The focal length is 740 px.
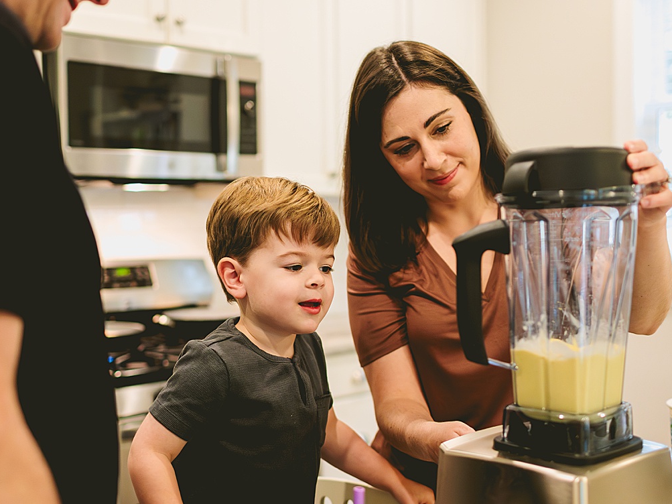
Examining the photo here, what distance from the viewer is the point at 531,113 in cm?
364

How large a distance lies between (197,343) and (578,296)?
57 centimetres

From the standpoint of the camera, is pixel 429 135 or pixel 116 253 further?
pixel 116 253

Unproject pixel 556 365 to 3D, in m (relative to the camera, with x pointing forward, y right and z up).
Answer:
(0.83, 0.25, -0.13)

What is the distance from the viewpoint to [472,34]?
12.3 ft

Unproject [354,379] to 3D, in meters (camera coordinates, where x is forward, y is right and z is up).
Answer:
(2.94, 0.07, -0.51)

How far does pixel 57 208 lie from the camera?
54 centimetres

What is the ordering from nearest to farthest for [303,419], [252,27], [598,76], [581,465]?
[581,465] < [303,419] < [252,27] < [598,76]

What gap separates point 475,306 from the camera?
2.86 ft

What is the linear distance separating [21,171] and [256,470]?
0.72m

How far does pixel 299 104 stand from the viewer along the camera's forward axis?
3.06 m

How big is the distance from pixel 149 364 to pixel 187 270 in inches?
32.3

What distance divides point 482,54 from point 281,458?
10.1 ft

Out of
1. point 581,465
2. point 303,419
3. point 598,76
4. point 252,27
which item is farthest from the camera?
point 598,76

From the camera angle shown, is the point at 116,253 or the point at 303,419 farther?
the point at 116,253

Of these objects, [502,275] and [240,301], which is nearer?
[240,301]

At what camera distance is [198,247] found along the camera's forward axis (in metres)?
3.11

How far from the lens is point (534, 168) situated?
799 mm

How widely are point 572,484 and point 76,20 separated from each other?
7.31ft

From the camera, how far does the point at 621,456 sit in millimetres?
803

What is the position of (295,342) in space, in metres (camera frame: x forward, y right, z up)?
(1.27, -0.07, -0.16)

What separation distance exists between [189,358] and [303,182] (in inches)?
77.5

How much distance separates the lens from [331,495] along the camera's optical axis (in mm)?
1347
